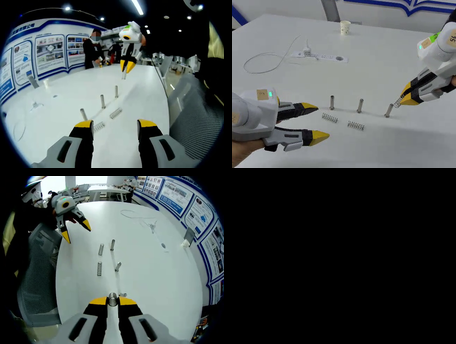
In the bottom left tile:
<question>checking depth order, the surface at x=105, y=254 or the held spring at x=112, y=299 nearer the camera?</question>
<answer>Pretty sure it's the held spring at x=112, y=299.</answer>
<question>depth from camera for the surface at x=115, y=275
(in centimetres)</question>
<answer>It's roughly 26.9 cm from the lens.</answer>
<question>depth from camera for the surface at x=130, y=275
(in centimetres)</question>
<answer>Roughly 27.6 cm from the viewpoint.</answer>
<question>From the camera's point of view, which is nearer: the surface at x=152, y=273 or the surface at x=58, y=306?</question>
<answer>Should be the surface at x=58, y=306.</answer>
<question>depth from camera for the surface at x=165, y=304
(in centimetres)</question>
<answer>About 23.0 cm.</answer>
